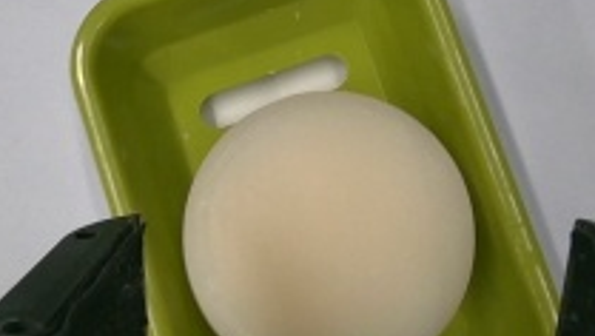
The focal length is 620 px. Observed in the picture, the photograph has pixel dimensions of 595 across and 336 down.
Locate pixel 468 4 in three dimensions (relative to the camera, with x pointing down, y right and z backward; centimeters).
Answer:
(-4.9, 5.1, -18.8)

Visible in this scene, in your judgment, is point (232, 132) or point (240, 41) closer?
point (232, 132)

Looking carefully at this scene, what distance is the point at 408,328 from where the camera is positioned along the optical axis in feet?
0.42

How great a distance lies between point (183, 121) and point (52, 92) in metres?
0.05

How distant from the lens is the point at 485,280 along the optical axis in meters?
0.15

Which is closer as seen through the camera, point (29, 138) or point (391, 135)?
point (391, 135)

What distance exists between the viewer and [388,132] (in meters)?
0.14

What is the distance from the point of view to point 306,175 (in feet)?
0.43

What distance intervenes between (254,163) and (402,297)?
4.2cm

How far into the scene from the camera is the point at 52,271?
0.08 meters

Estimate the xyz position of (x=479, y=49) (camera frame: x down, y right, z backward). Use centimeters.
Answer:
(-3.5, 5.4, -18.6)

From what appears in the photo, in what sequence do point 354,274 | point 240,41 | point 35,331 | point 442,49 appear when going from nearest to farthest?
1. point 35,331
2. point 354,274
3. point 442,49
4. point 240,41

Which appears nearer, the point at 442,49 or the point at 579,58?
the point at 442,49

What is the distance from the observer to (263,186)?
13.2 cm

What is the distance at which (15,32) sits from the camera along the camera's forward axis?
0.20 meters

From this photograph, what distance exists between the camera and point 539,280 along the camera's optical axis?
140 mm

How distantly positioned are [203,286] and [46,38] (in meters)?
0.11

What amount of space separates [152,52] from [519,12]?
0.353 feet

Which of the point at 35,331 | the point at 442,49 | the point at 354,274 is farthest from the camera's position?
the point at 442,49

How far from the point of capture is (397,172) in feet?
0.43

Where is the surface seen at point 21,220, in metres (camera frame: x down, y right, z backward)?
(0.016, -0.084, -0.187)

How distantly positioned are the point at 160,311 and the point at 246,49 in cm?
7.7

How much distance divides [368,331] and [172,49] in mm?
93
